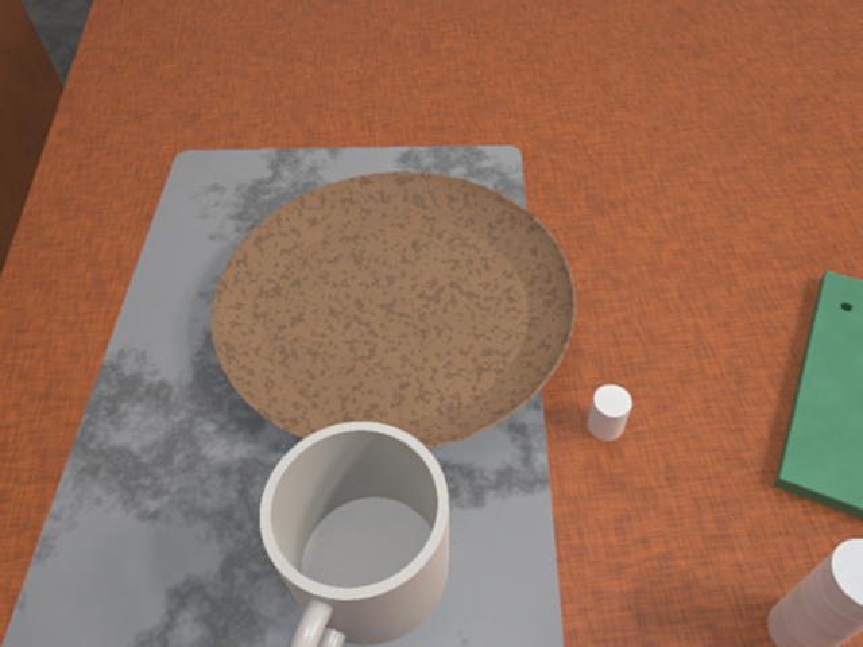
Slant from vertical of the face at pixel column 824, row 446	90°
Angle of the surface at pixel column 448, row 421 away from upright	63°
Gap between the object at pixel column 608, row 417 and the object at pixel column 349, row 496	9.8 centimeters
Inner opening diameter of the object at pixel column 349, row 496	7.0 centimeters
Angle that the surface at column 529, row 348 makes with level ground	27°
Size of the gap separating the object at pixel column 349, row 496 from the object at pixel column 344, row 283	1.1 centimeters
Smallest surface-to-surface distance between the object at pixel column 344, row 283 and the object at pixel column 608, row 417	2.5 centimeters
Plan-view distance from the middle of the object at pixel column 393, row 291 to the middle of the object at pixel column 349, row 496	15.7 centimeters
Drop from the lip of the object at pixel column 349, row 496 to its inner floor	6.7 centimeters
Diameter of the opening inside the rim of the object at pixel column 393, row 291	21.3 centimeters
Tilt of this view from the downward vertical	38°
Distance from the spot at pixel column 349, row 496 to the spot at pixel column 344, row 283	14.7 centimeters
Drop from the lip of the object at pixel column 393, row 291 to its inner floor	1.6 centimeters
